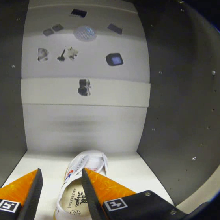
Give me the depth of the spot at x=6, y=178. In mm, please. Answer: 169 mm
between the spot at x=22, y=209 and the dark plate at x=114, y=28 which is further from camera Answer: The dark plate at x=114, y=28
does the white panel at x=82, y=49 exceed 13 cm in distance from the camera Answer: Yes
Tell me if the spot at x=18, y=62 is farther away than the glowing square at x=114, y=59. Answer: No
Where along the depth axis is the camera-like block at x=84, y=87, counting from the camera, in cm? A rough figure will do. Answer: 32 cm
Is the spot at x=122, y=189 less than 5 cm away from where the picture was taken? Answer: No
